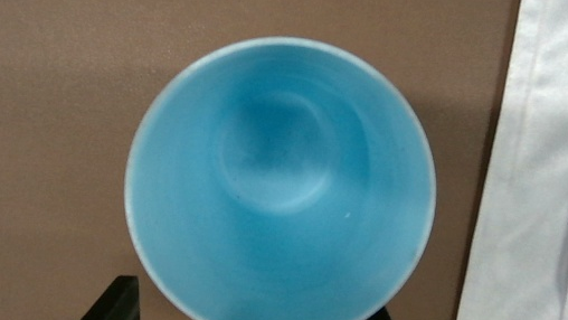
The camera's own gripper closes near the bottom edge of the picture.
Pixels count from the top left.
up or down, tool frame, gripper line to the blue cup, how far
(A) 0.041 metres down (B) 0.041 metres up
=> (B) 0.041 metres up
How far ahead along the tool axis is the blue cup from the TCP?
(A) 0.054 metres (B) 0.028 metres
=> (B) 0.028 metres
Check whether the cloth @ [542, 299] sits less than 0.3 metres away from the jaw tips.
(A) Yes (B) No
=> (A) Yes
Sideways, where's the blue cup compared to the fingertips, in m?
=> 0.014 metres right.
